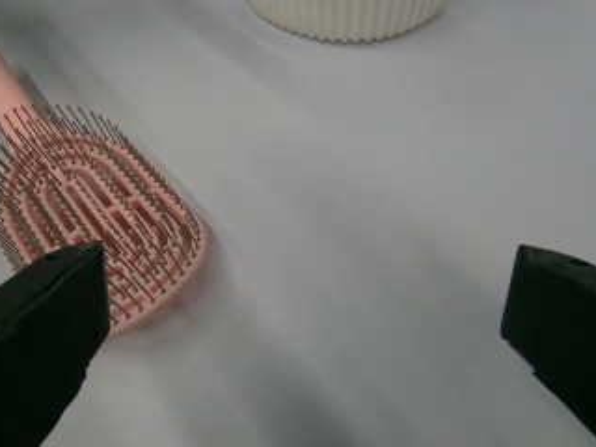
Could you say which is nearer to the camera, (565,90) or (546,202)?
(546,202)

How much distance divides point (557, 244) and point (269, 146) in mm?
133

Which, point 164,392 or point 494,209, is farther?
point 494,209

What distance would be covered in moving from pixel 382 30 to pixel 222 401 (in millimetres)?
220

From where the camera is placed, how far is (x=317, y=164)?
0.652 ft

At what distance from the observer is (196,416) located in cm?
13.6

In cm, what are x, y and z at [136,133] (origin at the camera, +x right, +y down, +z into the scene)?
(-8.9, -5.0, 21.5)

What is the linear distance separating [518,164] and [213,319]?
15.4 cm

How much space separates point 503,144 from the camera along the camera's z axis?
0.202 m

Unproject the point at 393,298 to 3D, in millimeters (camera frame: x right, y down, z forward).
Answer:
(36, 29, 159)

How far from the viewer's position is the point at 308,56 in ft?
0.811

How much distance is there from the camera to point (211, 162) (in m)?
0.201

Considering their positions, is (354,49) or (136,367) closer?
(136,367)

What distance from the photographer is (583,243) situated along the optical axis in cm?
17.0

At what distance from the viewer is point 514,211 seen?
18.0cm

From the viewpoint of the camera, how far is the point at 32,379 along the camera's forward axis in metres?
0.058

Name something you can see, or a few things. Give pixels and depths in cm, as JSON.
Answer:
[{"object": "brush", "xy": [94, 213], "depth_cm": 17.0}]

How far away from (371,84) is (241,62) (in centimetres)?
8.1
